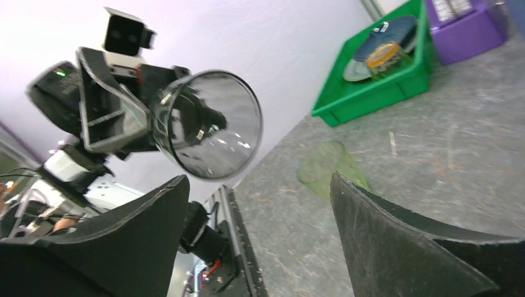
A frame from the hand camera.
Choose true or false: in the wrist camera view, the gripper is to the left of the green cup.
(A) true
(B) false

(A)

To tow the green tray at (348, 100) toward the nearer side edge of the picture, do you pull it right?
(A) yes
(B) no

(A)

